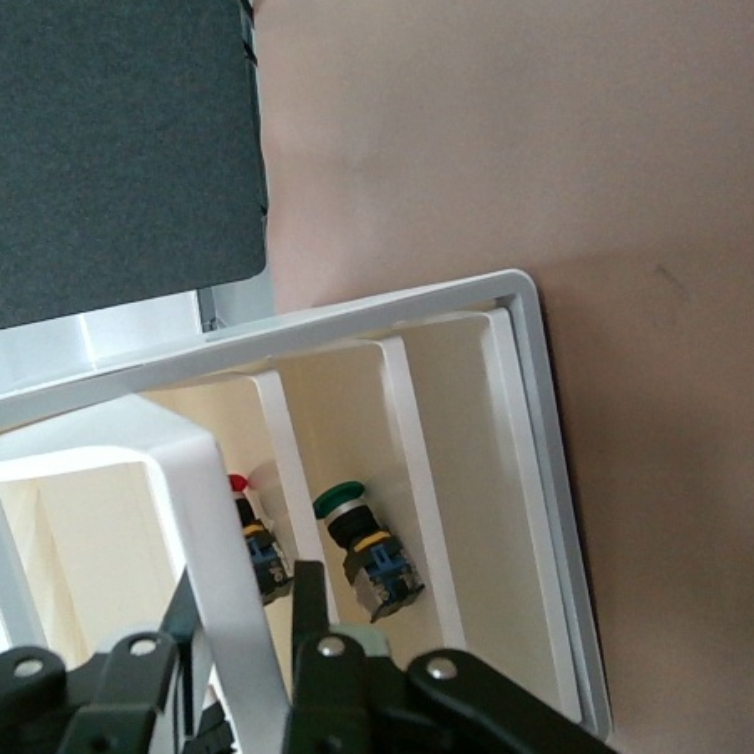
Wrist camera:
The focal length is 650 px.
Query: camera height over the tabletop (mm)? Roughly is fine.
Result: 241
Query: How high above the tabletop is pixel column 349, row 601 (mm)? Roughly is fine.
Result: 116
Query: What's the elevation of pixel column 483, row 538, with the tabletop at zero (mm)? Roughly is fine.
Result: 38
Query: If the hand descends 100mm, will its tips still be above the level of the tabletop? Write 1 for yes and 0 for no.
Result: 1.
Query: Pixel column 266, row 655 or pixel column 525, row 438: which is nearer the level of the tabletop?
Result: pixel column 525, row 438
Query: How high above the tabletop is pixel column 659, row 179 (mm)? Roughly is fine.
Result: 0
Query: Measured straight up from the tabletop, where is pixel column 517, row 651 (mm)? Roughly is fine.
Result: 31
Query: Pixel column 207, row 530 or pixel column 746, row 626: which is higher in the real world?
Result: pixel column 207, row 530
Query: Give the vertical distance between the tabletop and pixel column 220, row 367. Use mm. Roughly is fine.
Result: 181
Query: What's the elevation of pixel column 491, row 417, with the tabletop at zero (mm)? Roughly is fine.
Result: 26
